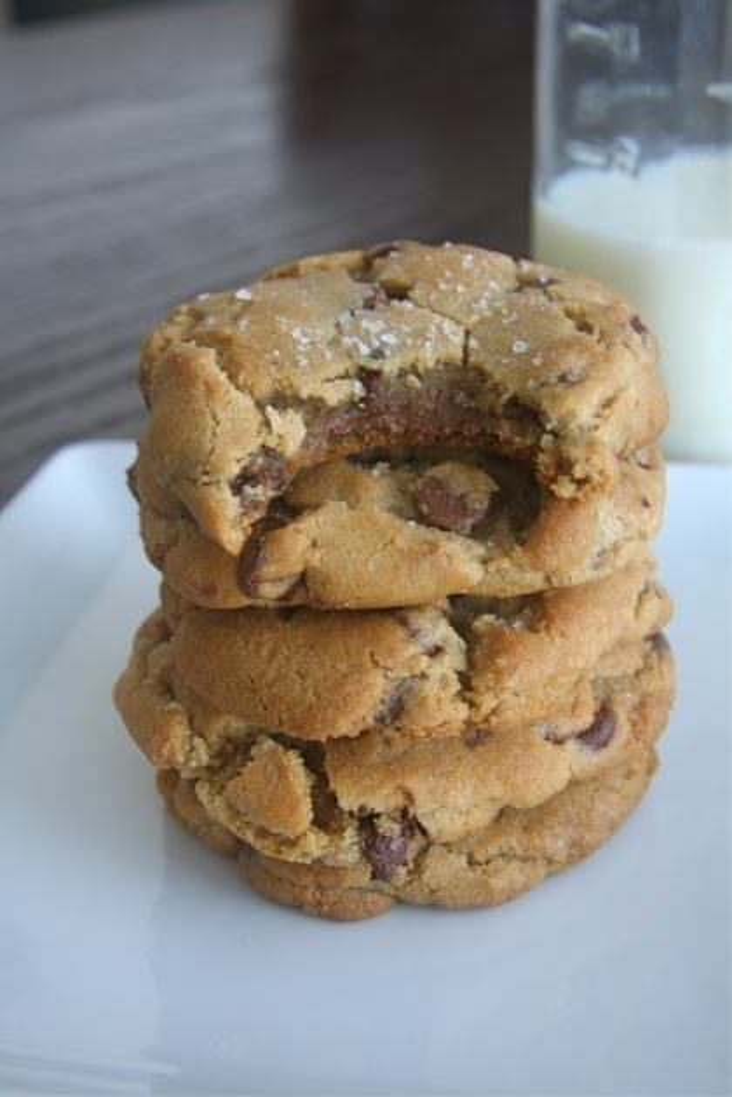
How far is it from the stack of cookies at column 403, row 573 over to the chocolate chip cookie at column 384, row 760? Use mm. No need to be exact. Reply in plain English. Looks like 34 mm.
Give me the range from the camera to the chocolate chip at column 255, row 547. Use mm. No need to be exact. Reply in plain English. 296 mm.
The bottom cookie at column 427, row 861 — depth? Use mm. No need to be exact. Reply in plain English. About 315 mm.
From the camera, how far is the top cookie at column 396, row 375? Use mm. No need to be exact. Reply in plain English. It's roughly 306 mm from the lens.
